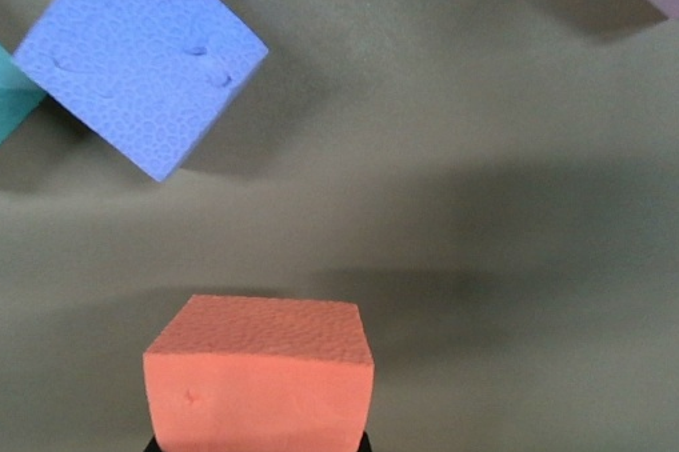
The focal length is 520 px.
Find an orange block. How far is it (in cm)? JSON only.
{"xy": [258, 382], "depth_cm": 12.7}
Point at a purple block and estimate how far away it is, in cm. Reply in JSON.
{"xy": [136, 48], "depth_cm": 16.7}
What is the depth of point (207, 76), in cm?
17.1
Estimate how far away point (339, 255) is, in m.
0.257
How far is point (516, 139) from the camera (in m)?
0.248
